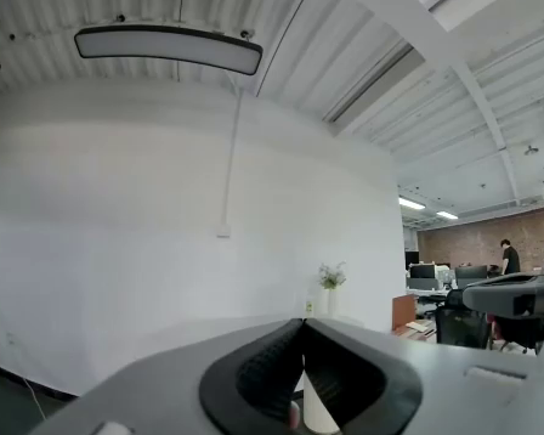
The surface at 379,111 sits 154 centimeters from the camera.
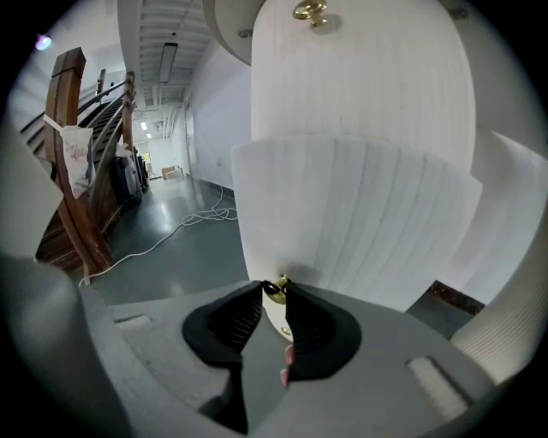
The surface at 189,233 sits 81 centimeters from the camera.
